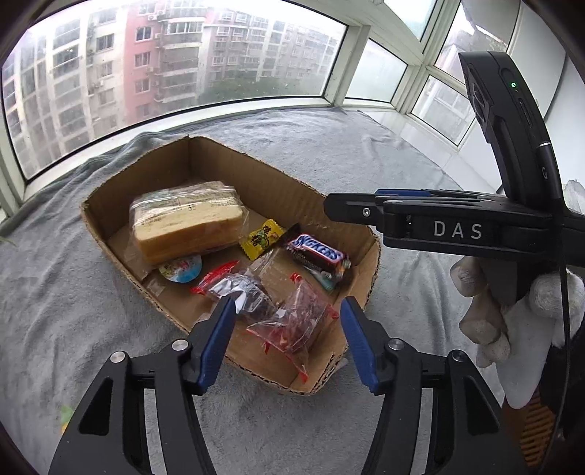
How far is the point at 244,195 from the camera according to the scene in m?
0.262

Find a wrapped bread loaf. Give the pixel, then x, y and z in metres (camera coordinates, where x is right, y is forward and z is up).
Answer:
(186,218), at (-0.086, 0.176, 0.021)

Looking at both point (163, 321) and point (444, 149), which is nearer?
point (163, 321)

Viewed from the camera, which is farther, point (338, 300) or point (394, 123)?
point (394, 123)

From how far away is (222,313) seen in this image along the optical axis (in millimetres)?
96

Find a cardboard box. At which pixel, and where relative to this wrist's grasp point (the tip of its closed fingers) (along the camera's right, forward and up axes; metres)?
(278, 190), offset (-0.011, 0.109, 0.092)

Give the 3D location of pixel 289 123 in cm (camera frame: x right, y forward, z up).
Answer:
(0.3, 46.2, 27.3)

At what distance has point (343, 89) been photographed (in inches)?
23.31

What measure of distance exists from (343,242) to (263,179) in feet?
0.362

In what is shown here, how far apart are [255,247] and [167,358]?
168mm

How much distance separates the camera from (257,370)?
0.161 m

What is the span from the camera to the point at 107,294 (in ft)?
0.532

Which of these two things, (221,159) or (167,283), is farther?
(221,159)

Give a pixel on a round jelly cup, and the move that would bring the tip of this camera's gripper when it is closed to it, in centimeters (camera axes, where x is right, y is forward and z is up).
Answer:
(181, 268), offset (-9.2, 4.7, 1.3)

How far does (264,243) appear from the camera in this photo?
230 mm

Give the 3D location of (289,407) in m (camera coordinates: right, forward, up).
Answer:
(0.001, 0.149, -0.135)

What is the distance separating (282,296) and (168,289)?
108mm

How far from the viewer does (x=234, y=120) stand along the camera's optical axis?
419 millimetres

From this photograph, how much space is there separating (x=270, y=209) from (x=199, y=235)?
99mm

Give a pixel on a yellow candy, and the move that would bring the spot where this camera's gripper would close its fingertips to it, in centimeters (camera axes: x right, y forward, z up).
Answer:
[261,237], offset (-2.7, 10.1, 4.0)

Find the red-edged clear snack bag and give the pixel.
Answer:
(292, 321)

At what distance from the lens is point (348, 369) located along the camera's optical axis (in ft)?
0.589
